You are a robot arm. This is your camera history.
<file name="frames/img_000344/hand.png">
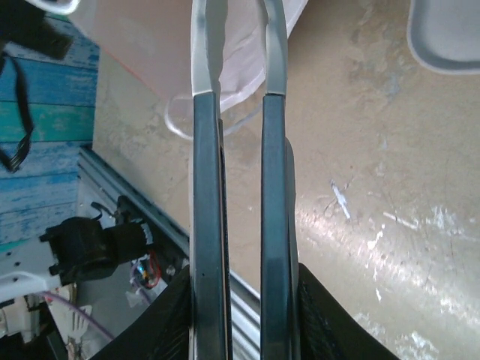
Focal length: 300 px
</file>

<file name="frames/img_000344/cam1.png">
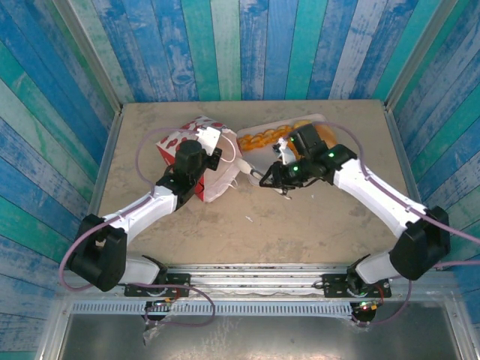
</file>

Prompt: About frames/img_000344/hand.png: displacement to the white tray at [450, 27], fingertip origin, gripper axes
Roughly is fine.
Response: I can touch the white tray at [450, 27] with my fingertips by moving 14 cm right, 7 cm up and 16 cm forward.

